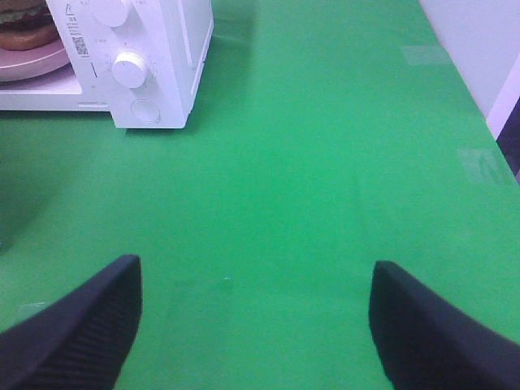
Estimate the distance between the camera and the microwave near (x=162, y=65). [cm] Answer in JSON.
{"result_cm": 45.3}

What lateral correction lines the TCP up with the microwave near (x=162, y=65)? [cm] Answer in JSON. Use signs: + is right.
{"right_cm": -10.1}

